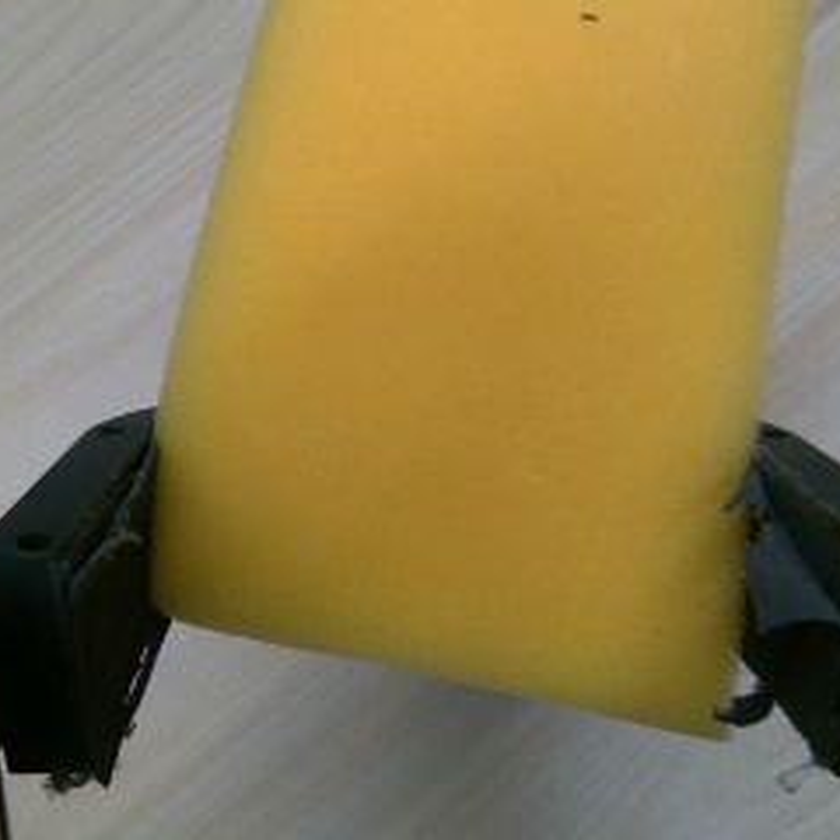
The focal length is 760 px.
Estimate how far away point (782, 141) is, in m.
0.089
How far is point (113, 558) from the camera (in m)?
0.075
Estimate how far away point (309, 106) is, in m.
0.090
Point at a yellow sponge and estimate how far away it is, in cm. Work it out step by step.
Pixel: (463, 393)
Opposite edges: (188, 307), (759, 368)
Apparent size = √((759 - 188)² + (368 - 307)²) = 574 px
True size ≈ 6.6 cm
Distance = focal length × true size / apparent size = 760 × 6.6 / 574 = 8.7 cm
